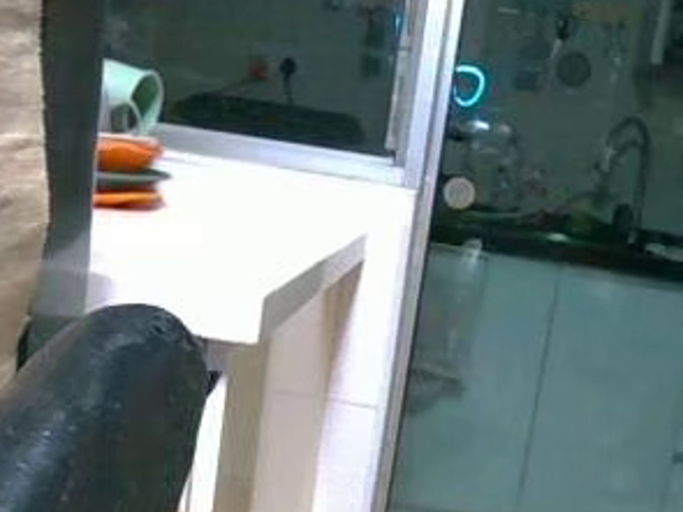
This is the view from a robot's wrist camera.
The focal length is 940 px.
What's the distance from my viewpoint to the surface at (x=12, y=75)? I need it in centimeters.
39.4 cm
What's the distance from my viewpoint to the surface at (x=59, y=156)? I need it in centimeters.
44.0 cm
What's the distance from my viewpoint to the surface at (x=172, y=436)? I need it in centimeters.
9.4 cm
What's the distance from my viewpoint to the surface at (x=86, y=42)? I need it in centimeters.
45.4 cm
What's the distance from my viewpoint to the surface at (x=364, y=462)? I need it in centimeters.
110.4 cm
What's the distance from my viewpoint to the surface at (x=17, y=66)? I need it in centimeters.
39.5 cm
